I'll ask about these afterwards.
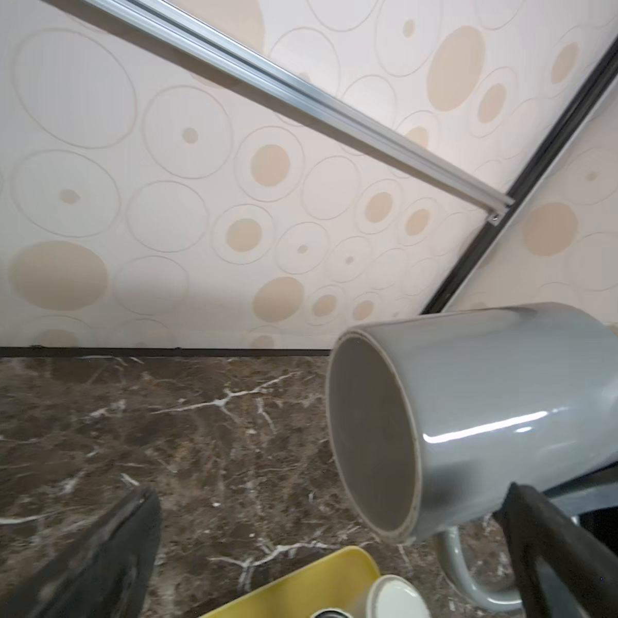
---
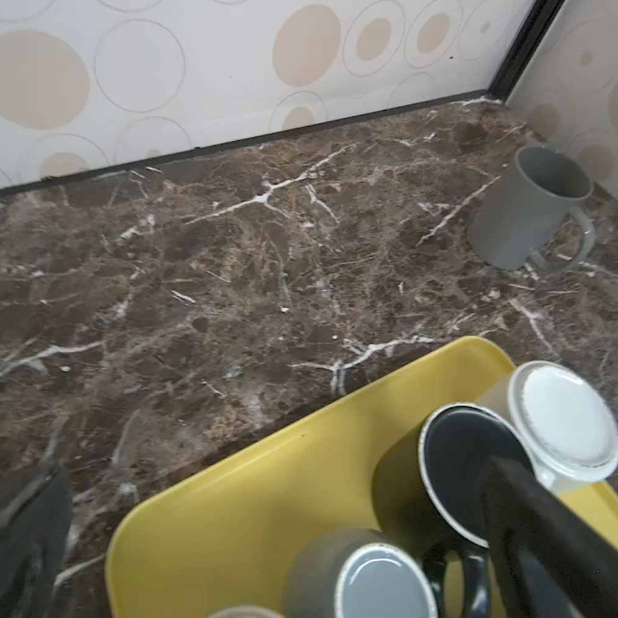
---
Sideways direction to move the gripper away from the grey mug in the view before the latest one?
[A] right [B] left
B
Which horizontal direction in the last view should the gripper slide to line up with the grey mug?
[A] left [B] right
B
